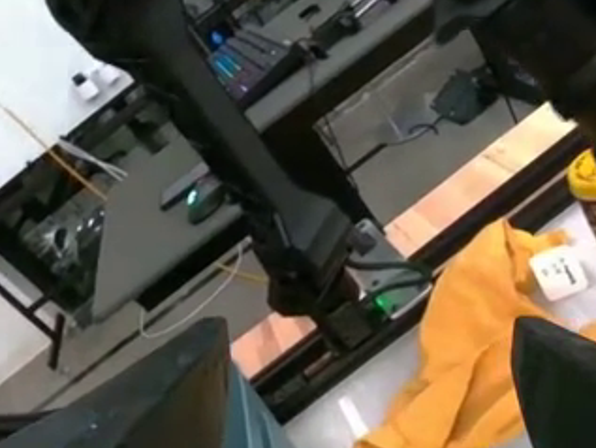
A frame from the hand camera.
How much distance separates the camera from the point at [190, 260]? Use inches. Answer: 37.2 in.
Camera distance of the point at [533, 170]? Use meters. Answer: 0.646 m.
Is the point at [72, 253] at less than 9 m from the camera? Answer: Yes.
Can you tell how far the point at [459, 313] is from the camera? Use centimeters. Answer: 49.8 cm.
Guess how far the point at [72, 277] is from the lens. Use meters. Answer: 3.550 m.
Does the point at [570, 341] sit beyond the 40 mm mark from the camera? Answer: Yes.
